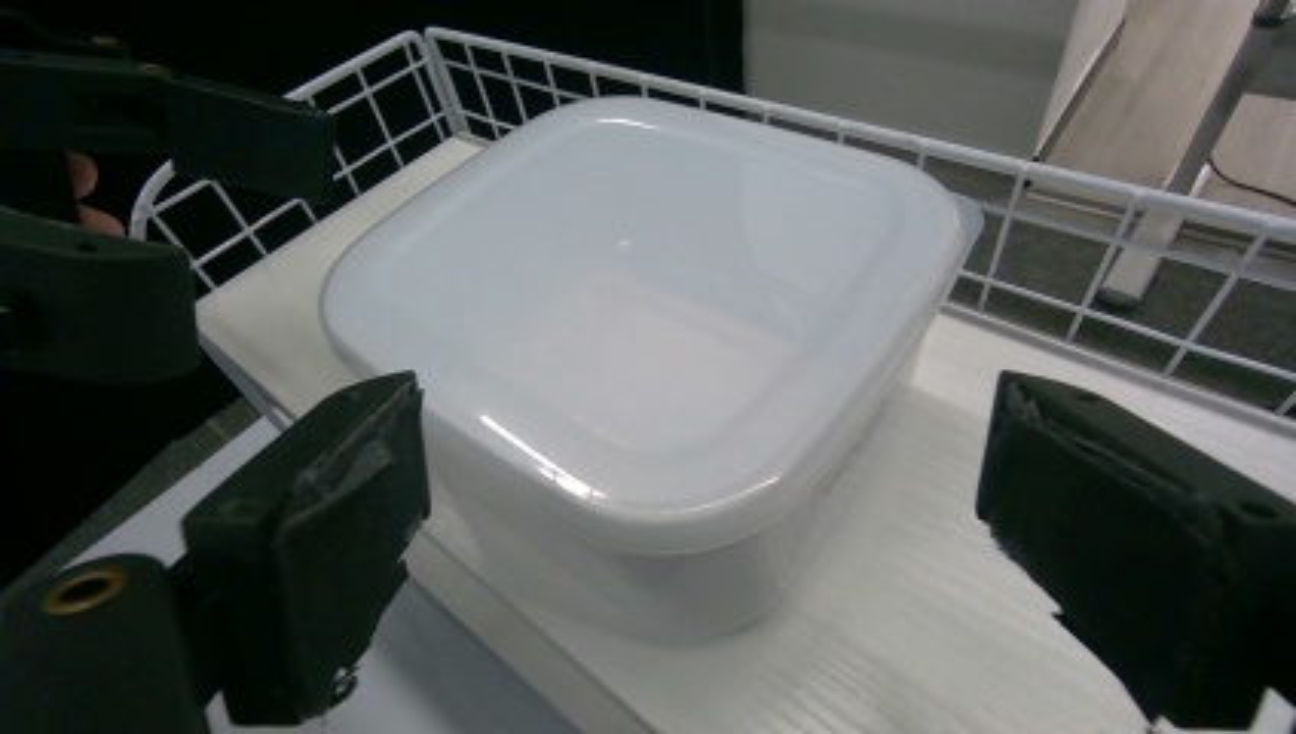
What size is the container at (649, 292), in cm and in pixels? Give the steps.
Physical size ≈ 13.7 cm
Opposite edges: (500, 569), (718, 118)
Size in the image = √((718 − 500)² + (569 − 118)²) = 501 px
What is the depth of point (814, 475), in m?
0.11
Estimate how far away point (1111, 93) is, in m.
1.71
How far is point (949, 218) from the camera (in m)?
0.15
